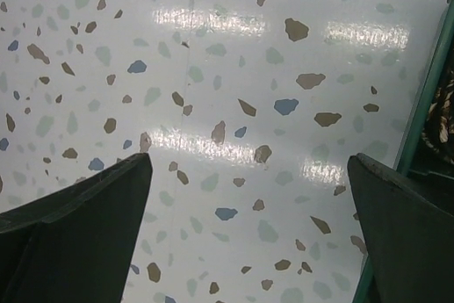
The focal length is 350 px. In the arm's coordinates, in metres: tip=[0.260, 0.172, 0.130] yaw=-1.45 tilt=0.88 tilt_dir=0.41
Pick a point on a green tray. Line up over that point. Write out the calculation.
Green tray: pixel (416, 162)
Going straight down, the gripper lands at: (300, 137)
Error right in the image: about 0.071 m
Error up in the image: about -0.004 m
Image right, in the arm's axes = (cos(yaw), sin(yaw)) = (cos(-1.45), sin(-1.45)) = (0.121, -0.993)
Image up, in the arm's axes = (-sin(yaw), cos(yaw)) = (0.993, 0.121)
Move = error right * image right + error up * image up = 0.071 * (0.121, -0.993) + (-0.004) * (0.993, 0.121) = (0.005, -0.071) m
Goal = tip + move = (0.260, 0.172) + (0.005, -0.071) = (0.265, 0.101) m
Distance to move = sqrt(0.005^2 + (-0.071)^2) = 0.071 m
Already lined up (within 0.02 m)? 0.071 >= 0.02, so no
